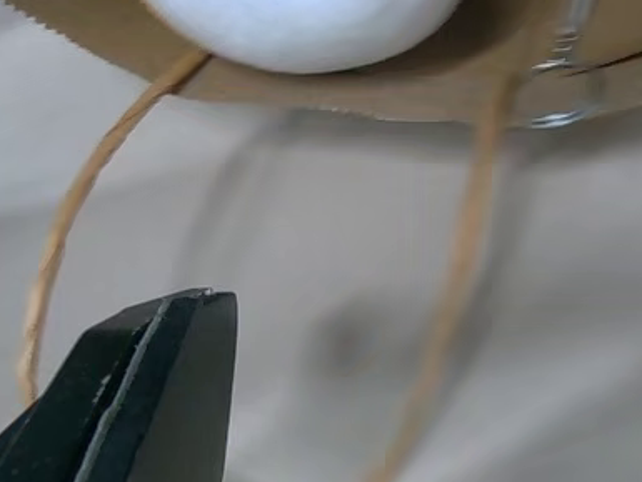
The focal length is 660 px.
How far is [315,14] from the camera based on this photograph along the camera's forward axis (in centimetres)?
12.2

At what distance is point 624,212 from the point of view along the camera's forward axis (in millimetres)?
118

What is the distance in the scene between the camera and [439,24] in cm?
12.8

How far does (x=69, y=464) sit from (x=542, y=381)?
7.8 cm

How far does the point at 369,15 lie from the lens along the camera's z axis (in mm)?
121

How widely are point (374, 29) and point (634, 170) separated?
57mm

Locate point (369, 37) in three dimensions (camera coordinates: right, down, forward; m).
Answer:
(0.009, -0.039, 0.125)

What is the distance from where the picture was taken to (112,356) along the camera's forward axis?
72mm

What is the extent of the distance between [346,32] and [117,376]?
81mm

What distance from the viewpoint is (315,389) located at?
0.121 metres

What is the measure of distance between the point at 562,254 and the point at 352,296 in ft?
0.135

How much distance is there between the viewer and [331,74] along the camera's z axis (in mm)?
140

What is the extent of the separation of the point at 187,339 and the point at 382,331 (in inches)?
2.17

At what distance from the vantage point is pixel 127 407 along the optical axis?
65mm

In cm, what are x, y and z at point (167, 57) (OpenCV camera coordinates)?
(-3.5, -4.2, 15.4)

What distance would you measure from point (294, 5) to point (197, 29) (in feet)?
0.073

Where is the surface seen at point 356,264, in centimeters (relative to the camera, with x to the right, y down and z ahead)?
(0.7, 0.5, 13.4)

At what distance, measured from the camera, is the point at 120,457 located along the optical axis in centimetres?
6.1
